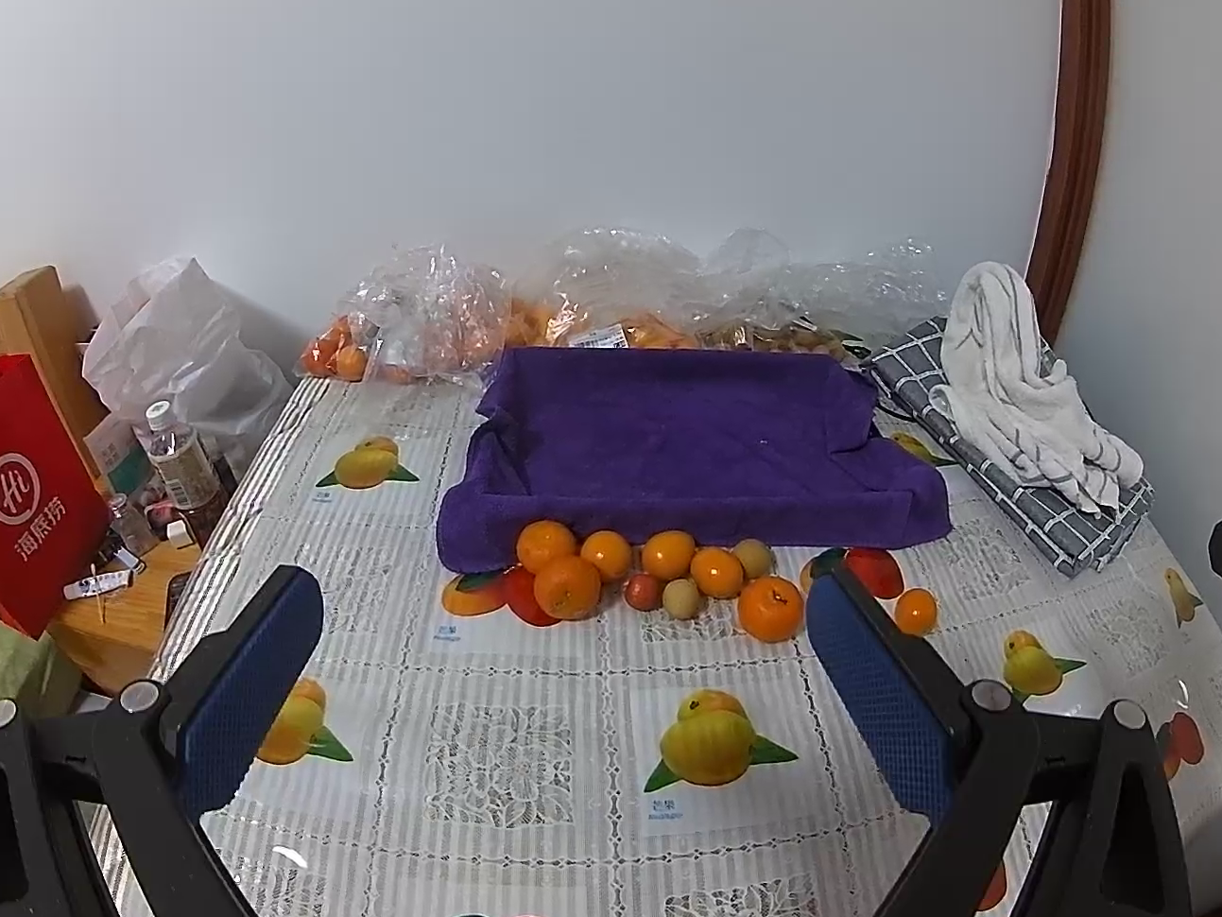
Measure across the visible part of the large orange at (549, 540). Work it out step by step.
Physical size ~ 3.9 cm
Opposite edges: (517, 557), (569, 530)
Size in the image = sqrt((569 - 517)**2 + (557 - 530)**2) = 59 px
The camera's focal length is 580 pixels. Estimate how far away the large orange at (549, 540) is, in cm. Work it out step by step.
Distance = focal length * physical size / size in the image = 580 * 3.9 / 59 = 38.3 cm
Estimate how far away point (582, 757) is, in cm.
27.3
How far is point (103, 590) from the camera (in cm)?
51.9
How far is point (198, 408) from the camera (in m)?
0.565
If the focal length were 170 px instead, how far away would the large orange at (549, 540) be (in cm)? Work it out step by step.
Distance = focal length * physical size / size in the image = 170 * 3.9 / 59 = 11.2 cm
